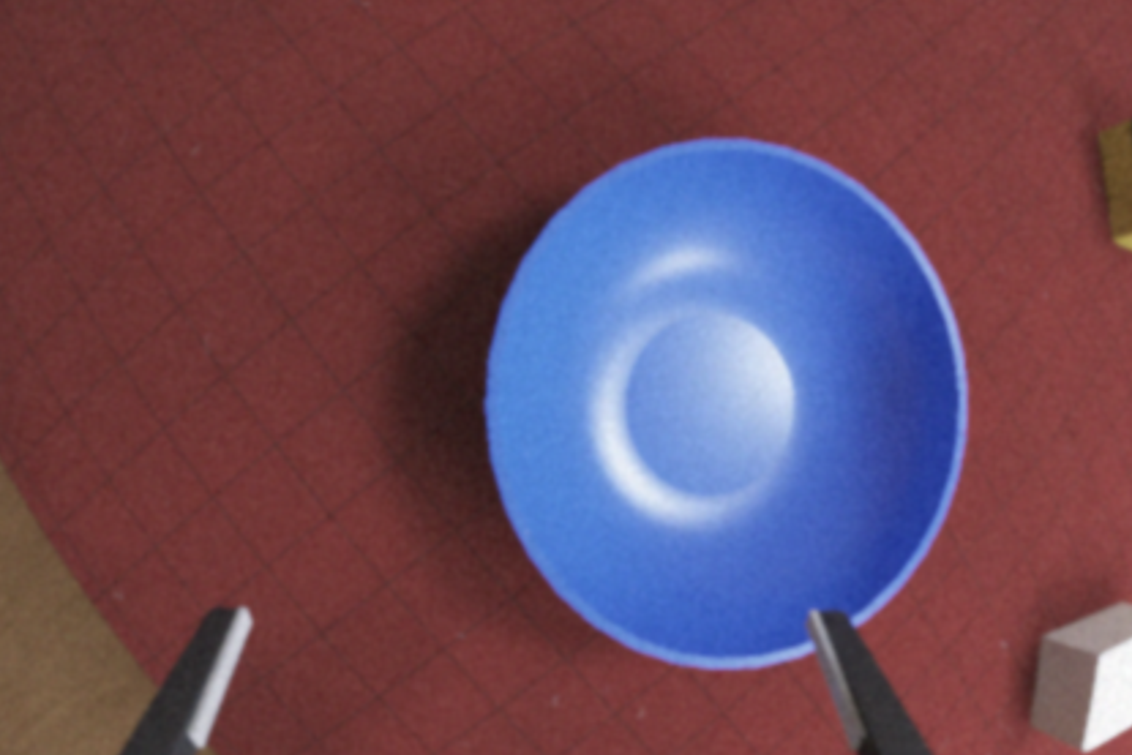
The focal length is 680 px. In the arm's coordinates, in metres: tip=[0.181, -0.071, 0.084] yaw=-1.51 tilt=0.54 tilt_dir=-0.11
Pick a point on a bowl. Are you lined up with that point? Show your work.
Bowl: at (726, 402)
Going straight down, the gripper lands at: (495, 534)
Error right in the image ≈ 0.081 m
Error up in the image ≈ 0.045 m
Image right, in the arm's axes = (cos(yaw), sin(yaw)) = (cos(-1.51), sin(-1.51)) = (0.061, -0.998)
Image up, in the arm's axes = (-sin(yaw), cos(yaw)) = (0.998, 0.061)
Move = error right × image right + error up × image up = 0.081 × (0.061, -0.998) + 0.045 × (0.998, 0.061) = (0.050, -0.078) m
Target = tip + move = (0.181, -0.071) + (0.050, -0.078) = (0.231, -0.149) m
Distance to move = √(0.050² + (-0.078)²) = 0.093 m
Lined up (within 0.02 m)? 0.093 ≥ 0.02, so no
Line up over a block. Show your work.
Block: at (1103, 674)
Going straight down, the gripper lands at: (495, 534)
Error right in the image ≈ 0.267 m
Error up in the image ≈ -0.078 m
Image right, in the arm's axes = (cos(yaw), sin(yaw)) = (cos(-1.51), sin(-1.51)) = (0.061, -0.998)
Image up, in the arm's axes = (-sin(yaw), cos(yaw)) = (0.998, 0.061)
Move = error right × image right + error up × image up = 0.267 × (0.061, -0.998) + (-0.078) × (0.998, 0.061) = (-0.062, -0.271) m
Target = tip + move = (0.181, -0.071) + (-0.062, -0.271) = (0.119, -0.342) m
Distance to move = √((-0.062)² + (-0.271)²) = 0.278 m
Lined up before the move (within 0.02 m)? 0.278 ≥ 0.02, so no
